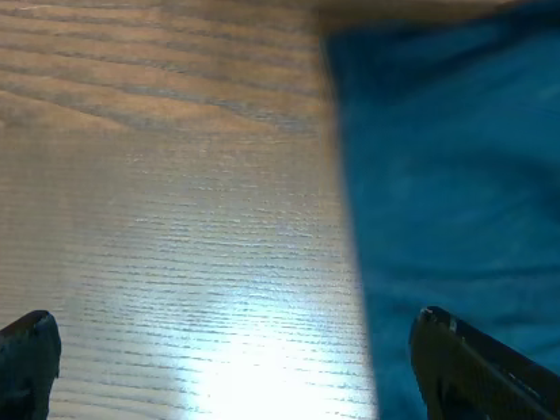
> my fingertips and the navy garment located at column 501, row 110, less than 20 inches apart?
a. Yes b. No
a.
